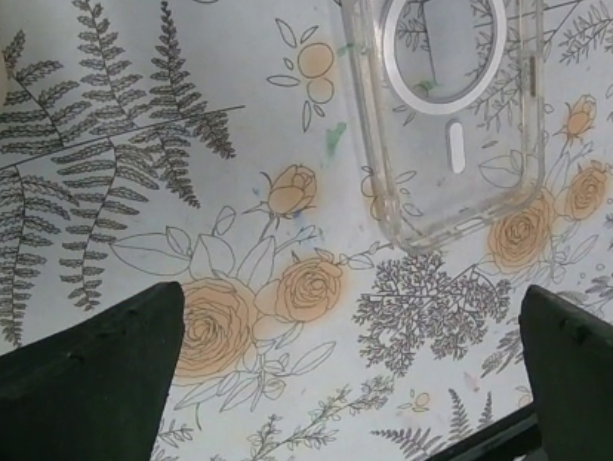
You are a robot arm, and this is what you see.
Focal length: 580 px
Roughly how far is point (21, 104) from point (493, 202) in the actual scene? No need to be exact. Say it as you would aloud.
one hundred seventy-seven millimetres
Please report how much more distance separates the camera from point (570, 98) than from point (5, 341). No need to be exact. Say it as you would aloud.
sixty-five millimetres
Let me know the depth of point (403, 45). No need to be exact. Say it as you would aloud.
one hundred ninety-nine millimetres
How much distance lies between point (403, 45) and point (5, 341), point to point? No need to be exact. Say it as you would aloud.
one hundred fifty-eight millimetres
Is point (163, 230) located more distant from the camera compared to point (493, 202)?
nope
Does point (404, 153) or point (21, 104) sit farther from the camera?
point (404, 153)
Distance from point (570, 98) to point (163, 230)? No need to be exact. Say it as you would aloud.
one hundred seventy-nine millimetres
